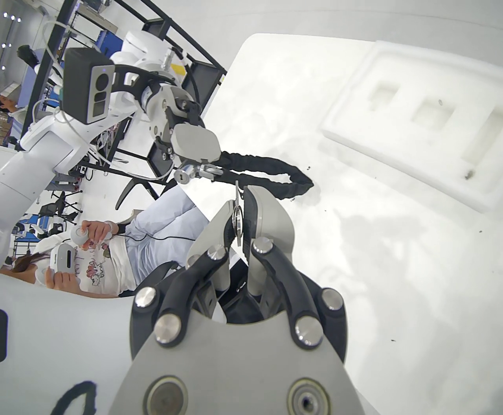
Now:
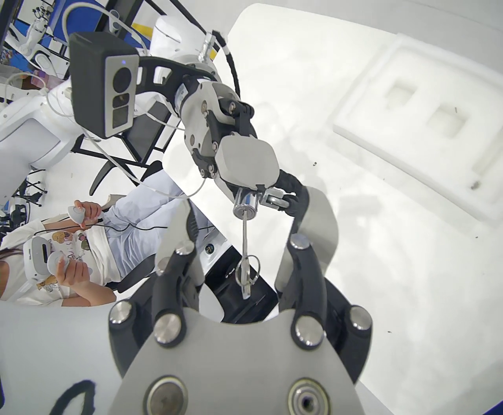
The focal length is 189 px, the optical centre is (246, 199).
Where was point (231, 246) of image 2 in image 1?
[239, 259]
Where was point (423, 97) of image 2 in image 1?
[406, 95]
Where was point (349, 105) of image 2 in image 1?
[335, 110]
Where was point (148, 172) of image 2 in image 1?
[166, 188]
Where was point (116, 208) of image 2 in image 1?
[136, 221]
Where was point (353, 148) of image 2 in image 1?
[343, 150]
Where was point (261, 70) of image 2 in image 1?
[260, 89]
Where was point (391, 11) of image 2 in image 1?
[393, 26]
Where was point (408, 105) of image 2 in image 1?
[392, 104]
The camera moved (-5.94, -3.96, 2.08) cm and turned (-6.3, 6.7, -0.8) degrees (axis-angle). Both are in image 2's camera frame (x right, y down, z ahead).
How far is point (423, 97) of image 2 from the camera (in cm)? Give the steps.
In image 1: (406, 95)
Lens distortion: too large to triangulate
Depth by eye ≈ 30.5 cm
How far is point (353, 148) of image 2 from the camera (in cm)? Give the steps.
In image 1: (343, 150)
Lens distortion: small
With the camera's turn undone = (343, 150) rotated by (6.3, -6.7, 0.8) degrees = (320, 131)
Parallax in x = 320 - 353 = -33 px
Pixels from centre = 320 - 246 = 74 px
Depth = (focal length * move right - pixels from centre * move ahead) / parallax = (189 * (-5.94) - 74 * 2.08) / (-33) = (-1122.66 - 153.92) / (-33) = -1276.58 / (-33) = 38.7 cm
